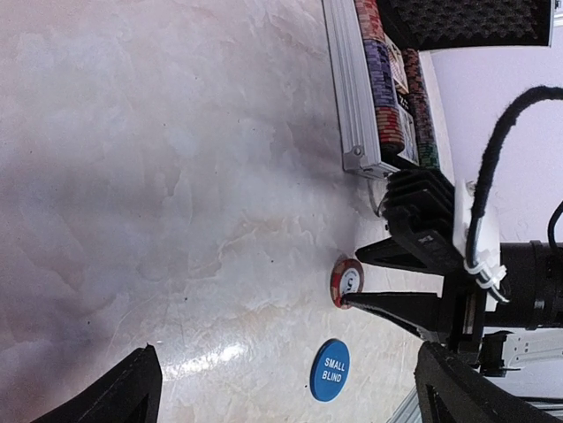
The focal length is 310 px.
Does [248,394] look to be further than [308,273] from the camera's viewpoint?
No

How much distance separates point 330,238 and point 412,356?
0.836 feet

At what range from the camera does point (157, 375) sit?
9.3 centimetres

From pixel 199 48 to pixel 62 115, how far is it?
84mm

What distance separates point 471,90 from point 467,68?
0.07 metres

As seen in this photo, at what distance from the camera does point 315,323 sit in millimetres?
204

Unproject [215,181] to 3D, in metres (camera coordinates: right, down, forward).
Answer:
(-0.033, -0.015, 0.153)

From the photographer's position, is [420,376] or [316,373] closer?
[420,376]

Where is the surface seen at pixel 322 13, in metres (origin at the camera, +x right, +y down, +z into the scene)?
(0.039, -0.191, 0.259)

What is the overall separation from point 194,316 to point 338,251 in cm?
13.0

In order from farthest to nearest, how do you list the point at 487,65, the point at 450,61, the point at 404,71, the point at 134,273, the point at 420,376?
the point at 450,61 > the point at 487,65 > the point at 404,71 > the point at 134,273 > the point at 420,376

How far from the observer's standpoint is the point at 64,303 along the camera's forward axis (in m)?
0.09

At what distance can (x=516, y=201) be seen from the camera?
0.63m

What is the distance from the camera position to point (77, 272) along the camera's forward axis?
98 millimetres

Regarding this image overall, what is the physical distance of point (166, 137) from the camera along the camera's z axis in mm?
134

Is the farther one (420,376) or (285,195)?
(285,195)

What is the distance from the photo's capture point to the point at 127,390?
72 mm

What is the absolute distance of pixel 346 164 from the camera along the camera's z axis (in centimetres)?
24.8

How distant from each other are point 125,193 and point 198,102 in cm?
6.1

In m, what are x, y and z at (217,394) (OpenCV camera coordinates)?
(-0.033, 0.093, 0.139)

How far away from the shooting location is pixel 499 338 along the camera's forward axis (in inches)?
17.93

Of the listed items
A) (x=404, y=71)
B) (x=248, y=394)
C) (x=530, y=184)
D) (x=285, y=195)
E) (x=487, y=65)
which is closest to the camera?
(x=248, y=394)

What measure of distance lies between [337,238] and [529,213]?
681 mm
